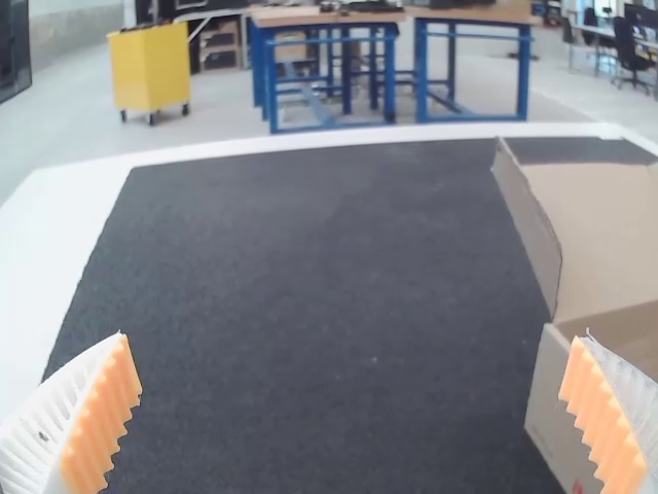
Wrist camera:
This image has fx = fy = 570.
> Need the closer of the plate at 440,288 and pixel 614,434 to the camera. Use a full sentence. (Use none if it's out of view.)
none
> Give a pixel on a bare concrete floor, and its distance along the optical axis in m. (Use none if it's out of view.)
62,124, 5.147 m
> Locate a yellow wheeled cart with one point. (Use none if it's out of view.)
150,66
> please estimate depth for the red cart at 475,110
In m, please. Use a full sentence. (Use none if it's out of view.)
none
> Locate a desk and estimate the distance from the camera (m). (Use none if it's out of view.)
41,237, 0.683 m
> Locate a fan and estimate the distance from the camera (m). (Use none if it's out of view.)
none
